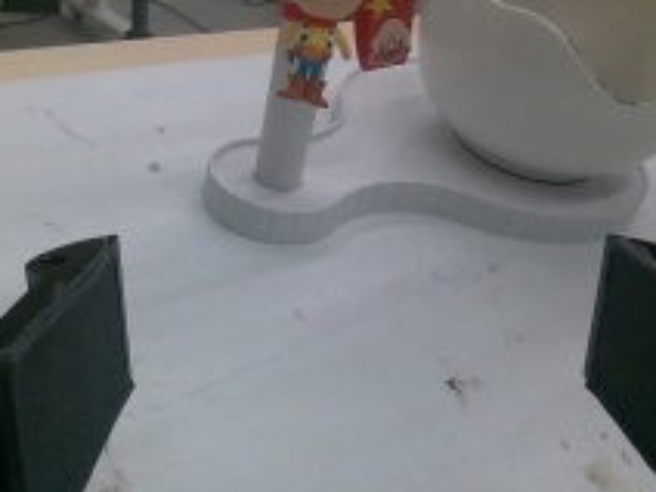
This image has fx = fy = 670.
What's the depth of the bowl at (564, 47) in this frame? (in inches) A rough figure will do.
10 inches
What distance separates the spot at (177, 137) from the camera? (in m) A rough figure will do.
0.31 meters
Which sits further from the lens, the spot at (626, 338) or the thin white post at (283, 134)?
the thin white post at (283, 134)
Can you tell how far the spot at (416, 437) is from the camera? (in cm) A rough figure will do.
20 centimeters
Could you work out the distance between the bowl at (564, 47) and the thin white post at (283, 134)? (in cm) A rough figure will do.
11 centimeters
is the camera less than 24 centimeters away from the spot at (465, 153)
no
